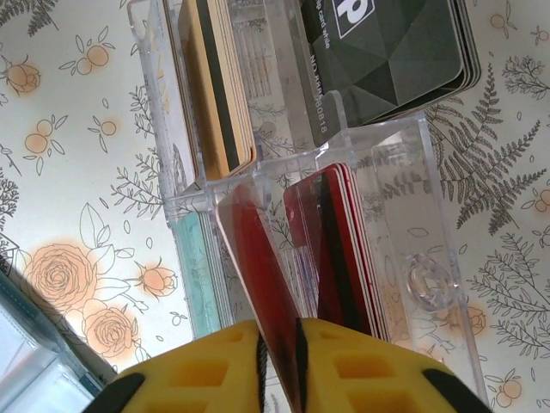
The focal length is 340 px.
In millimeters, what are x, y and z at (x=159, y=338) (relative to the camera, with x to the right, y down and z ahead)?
(-66, 73, 185)

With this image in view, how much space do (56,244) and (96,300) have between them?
0.128 feet

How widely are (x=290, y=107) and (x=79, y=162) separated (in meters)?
0.124

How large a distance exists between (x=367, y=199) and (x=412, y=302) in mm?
63

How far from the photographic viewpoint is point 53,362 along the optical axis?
17.2 cm

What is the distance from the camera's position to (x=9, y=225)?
0.615 feet

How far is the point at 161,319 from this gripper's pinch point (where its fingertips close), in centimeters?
11.6

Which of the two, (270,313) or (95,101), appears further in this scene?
(95,101)

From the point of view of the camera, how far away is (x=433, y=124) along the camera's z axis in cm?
19.1

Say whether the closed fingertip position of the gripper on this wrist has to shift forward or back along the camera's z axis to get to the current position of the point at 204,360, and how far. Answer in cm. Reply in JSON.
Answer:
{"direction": "back", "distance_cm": 2.4}

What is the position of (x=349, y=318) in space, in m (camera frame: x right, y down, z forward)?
(0.021, 0.033, 0.100)

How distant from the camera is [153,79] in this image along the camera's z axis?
19.1 cm

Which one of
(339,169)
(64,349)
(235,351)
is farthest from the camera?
(64,349)

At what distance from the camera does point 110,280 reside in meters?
0.186

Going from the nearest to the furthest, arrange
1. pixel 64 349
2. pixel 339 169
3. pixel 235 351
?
1. pixel 235 351
2. pixel 339 169
3. pixel 64 349

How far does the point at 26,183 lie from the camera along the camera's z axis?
0.619 feet

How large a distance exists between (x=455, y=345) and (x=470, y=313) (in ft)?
0.065

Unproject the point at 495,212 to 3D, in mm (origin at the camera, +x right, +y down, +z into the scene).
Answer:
(124, 4, 189)

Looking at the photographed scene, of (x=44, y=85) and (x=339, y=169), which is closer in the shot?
(x=339, y=169)

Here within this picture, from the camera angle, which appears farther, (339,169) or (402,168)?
(402,168)

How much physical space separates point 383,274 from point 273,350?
124mm

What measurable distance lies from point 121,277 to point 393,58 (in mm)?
172

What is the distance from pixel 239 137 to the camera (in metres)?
0.119

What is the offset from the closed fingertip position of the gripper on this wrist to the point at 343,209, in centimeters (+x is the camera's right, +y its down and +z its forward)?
(1.8, -3.5, 0.5)

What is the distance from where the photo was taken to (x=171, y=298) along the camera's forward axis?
186 millimetres

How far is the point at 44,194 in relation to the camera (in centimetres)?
18.8

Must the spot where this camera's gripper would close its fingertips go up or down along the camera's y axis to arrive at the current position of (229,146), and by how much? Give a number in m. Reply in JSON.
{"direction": "up", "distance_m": 0.058}
